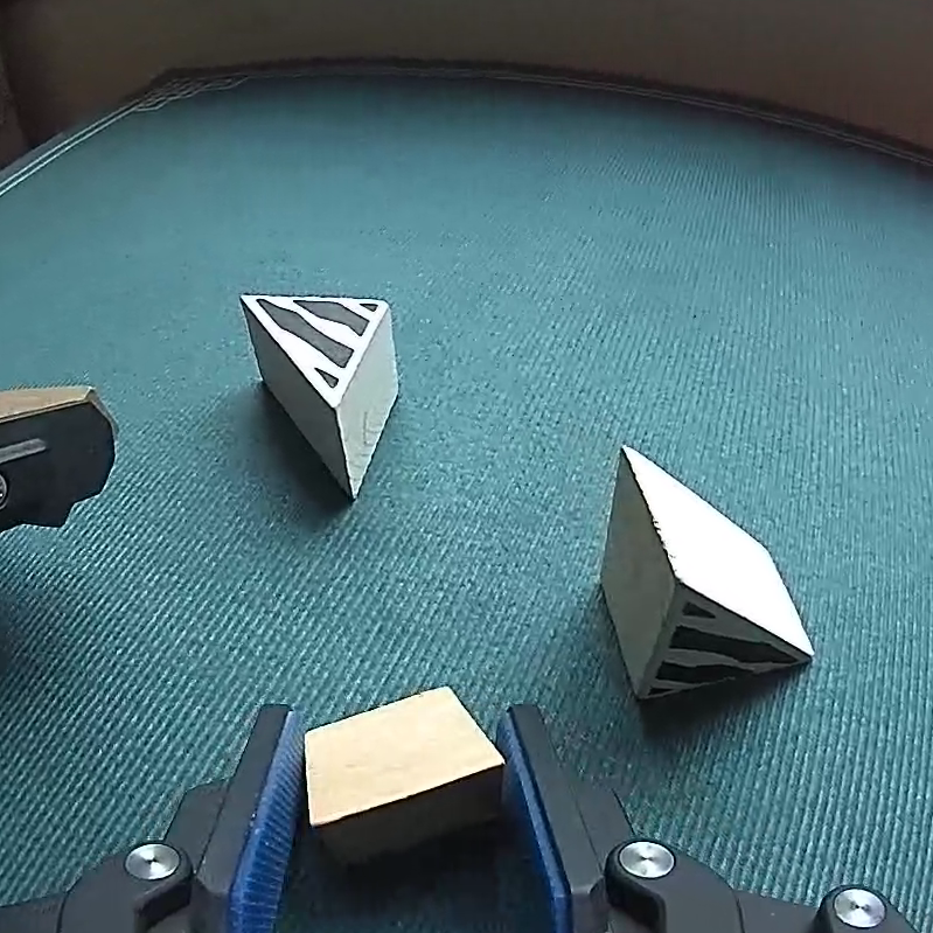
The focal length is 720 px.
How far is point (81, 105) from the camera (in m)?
0.55
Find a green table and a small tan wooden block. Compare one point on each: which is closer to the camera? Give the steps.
Green table: pixel (695, 243), depth ≈ 24.4 cm
Small tan wooden block: pixel (403, 768), depth ≈ 11.1 cm
Comparison: 11.1 < 24.4
Answer: small tan wooden block
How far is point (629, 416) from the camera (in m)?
0.18
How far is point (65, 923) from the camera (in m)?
0.06
